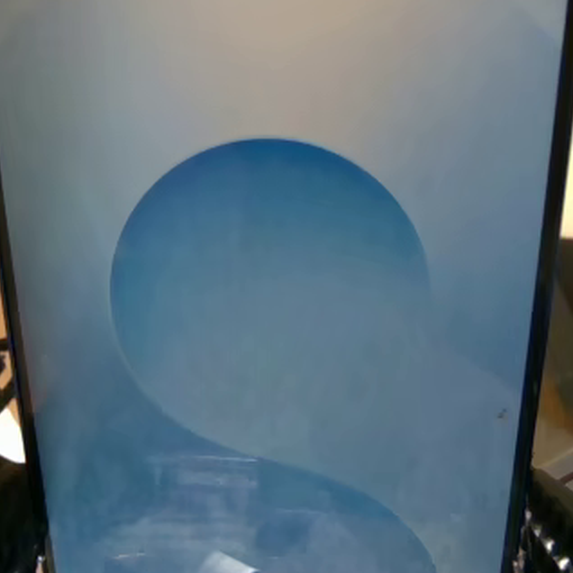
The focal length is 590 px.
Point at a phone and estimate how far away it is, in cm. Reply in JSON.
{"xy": [274, 134], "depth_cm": 7.6}
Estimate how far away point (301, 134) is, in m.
0.08
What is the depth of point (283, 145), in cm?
7.7
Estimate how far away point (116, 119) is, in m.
0.08
